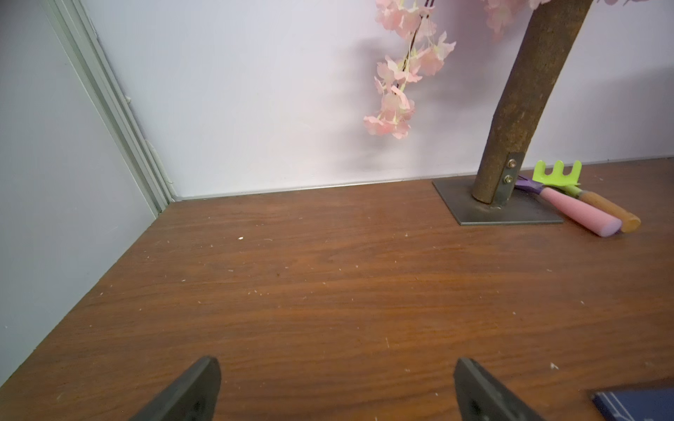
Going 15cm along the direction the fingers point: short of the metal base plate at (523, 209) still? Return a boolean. true
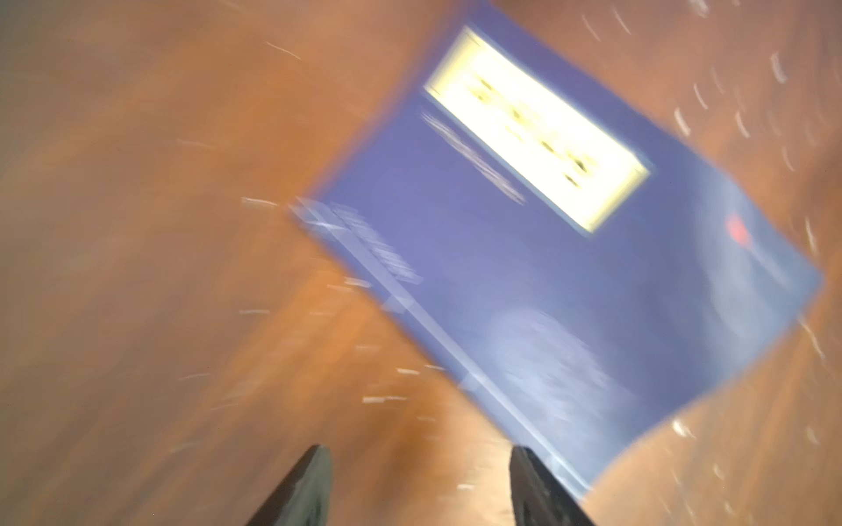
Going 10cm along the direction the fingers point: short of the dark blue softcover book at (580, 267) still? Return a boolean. false
